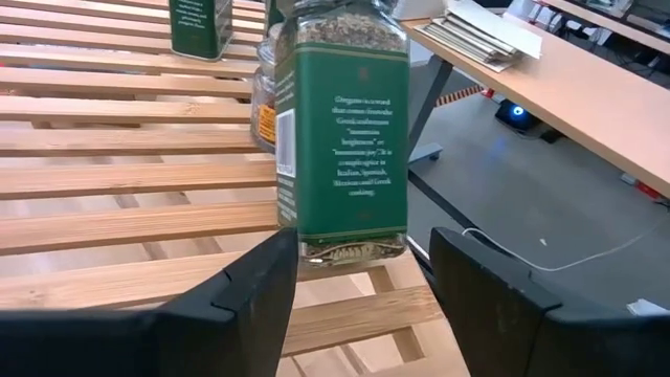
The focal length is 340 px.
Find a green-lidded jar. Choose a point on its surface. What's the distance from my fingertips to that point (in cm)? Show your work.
Where the fingertips would meet: at (365, 246), depth ≈ 10.9 cm
Green-lidded jar: at (342, 62), depth ≈ 11.0 cm
Forward = object depth - fingertip depth = 11.0 - 10.9 = 0.1 cm
Right of the fingertips ≈ -0.7 cm
Down from the fingertips ≈ -5.9 cm
Distance = sqrt(forward^2 + right^2 + down^2) = sqrt(0.1^2 + (-0.7)^2 + (-5.9)^2) = 5.9 cm
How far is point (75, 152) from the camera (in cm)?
15.4
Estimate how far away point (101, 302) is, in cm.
11.2
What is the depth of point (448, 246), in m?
0.09
